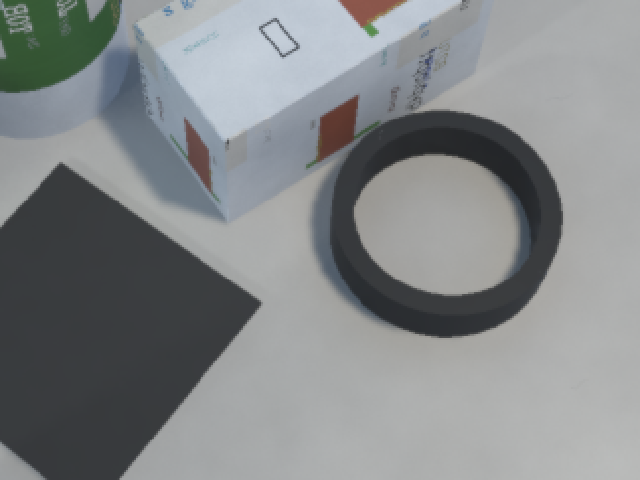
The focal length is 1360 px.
Looking at this photo, what's the depth of the box seen at 313,44? In centimeters, please. 53.5 cm
What's the z-distance of the tile seen at 76,334 from the camera? In centimeters, please. 55.4 cm
I'd like the distance from the camera to the point at 407,8. In centimeters, please. 54.3 cm
In the actual world, the box seen at 313,44 is how far from the point at 297,249? In centimeters, please. 9.1 cm
What's the depth of the point at 34,129 in this frame? In centimeters, please. 58.7 cm
Taking depth into account, what's the distance between the point at 34,129 and the tile seen at 76,334? In centimeters, please. 9.6 cm
From the point at 407,8, how far is the point at 147,66? In centimeters, please. 10.8 cm
